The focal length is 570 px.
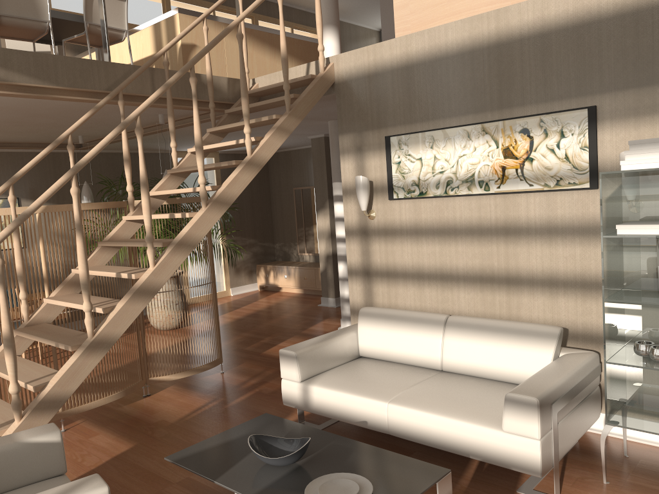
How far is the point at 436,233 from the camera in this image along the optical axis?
165 inches

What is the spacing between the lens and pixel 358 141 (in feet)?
15.0

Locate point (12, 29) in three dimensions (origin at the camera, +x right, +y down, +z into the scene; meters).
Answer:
(-2.66, -1.83, 4.78)

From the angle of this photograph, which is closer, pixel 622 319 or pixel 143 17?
pixel 622 319

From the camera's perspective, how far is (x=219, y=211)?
12.5 feet

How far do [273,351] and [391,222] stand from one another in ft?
7.28

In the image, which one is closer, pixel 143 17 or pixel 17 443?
pixel 17 443

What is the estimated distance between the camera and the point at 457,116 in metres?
3.97

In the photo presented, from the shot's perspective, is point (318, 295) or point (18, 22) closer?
point (18, 22)

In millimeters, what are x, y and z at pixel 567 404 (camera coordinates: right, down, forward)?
(1218, 804, 2915)

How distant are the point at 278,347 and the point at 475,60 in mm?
3572

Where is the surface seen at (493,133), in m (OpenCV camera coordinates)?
(1.09, -0.75, 3.79)

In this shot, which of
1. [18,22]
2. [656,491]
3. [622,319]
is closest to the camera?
[656,491]

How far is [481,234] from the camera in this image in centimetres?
395

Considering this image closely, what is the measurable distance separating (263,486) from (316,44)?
6207 mm

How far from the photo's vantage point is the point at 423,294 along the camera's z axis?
4.32 metres

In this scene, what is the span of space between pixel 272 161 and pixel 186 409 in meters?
6.33

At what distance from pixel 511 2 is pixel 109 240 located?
328 cm

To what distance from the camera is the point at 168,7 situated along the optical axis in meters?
8.61

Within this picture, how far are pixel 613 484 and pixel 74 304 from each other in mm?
3222

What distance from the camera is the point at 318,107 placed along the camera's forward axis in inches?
212

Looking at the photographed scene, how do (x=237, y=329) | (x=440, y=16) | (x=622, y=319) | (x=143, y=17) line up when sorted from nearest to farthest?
(x=622, y=319) < (x=440, y=16) < (x=237, y=329) < (x=143, y=17)

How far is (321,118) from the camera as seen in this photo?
6.12m
